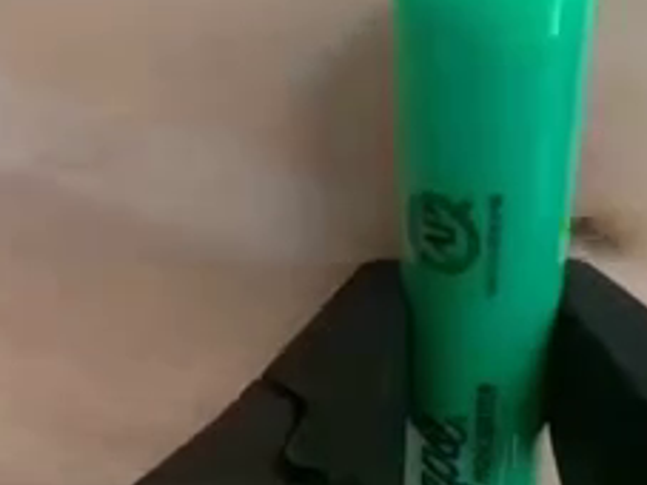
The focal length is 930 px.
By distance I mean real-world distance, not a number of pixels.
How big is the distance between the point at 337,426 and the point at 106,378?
0.07m

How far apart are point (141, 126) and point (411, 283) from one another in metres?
0.04

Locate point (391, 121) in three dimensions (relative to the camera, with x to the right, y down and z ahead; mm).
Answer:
(8, -15, 112)

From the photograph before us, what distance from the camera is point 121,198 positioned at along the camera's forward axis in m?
0.12

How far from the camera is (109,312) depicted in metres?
0.13

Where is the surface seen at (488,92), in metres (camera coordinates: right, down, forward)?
(0.014, -0.013, 0.079)

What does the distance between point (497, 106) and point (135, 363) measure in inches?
2.93

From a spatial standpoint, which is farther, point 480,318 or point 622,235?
point 622,235

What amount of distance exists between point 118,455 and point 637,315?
84 millimetres

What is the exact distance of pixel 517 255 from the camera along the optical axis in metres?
0.09

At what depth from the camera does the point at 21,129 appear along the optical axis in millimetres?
118

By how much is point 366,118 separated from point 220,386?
0.04 meters

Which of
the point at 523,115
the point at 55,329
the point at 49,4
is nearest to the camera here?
the point at 523,115

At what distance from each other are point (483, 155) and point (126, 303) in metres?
0.07

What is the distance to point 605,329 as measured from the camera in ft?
0.28

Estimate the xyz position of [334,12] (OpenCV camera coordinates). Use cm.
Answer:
(0.1, -2.7, 10.7)

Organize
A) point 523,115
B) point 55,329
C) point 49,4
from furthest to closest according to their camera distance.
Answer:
point 55,329
point 49,4
point 523,115

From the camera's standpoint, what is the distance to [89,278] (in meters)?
0.13

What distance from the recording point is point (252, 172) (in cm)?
11.8

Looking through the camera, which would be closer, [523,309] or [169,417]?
[523,309]

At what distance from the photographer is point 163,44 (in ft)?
0.36

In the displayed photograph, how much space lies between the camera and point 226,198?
120 millimetres

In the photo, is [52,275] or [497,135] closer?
[497,135]
